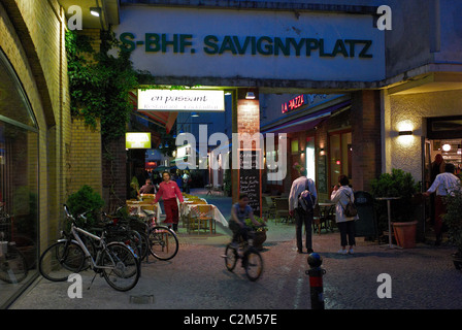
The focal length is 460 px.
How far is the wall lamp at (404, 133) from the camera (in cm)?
1209.4
